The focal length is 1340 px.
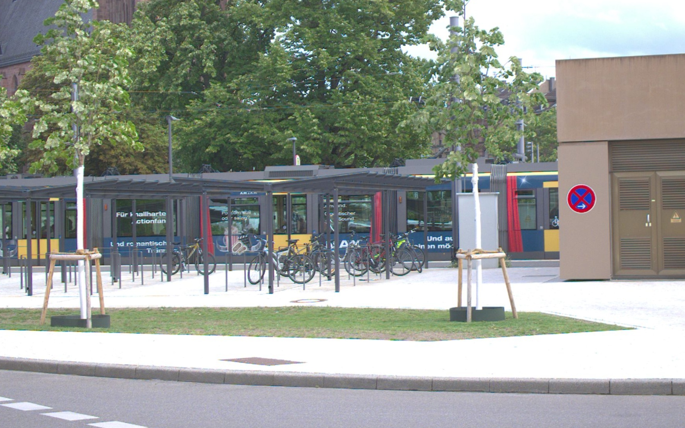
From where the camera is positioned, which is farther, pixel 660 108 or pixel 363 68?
pixel 363 68

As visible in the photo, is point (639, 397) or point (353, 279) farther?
point (353, 279)

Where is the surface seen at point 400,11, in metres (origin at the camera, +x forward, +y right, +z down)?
(70.75, 3.04, -10.61)

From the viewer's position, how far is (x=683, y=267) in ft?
89.6

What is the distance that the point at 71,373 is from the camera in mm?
13435

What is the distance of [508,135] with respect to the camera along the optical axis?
2085 cm

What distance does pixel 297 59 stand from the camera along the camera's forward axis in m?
72.5

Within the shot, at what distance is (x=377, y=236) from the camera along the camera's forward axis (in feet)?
114

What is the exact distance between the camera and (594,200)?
27439 mm

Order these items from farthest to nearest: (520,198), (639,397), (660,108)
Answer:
(520,198)
(660,108)
(639,397)

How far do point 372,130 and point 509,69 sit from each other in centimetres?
5076

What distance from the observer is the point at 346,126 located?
78227 millimetres

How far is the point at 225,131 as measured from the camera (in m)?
74.2

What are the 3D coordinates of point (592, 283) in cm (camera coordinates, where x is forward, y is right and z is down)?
(2689, 502, 139)

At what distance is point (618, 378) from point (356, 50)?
61303 mm

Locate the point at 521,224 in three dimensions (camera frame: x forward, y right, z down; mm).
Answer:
(40755, 5435, 316)

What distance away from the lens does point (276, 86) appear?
77107 mm

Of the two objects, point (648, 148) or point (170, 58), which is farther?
point (170, 58)

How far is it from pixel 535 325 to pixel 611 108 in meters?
9.10

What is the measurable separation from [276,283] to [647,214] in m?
9.27

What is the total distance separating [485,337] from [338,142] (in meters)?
56.4

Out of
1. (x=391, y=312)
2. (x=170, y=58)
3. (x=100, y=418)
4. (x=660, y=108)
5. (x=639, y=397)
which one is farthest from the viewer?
(x=170, y=58)

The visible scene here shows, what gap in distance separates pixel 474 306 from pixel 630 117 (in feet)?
24.6
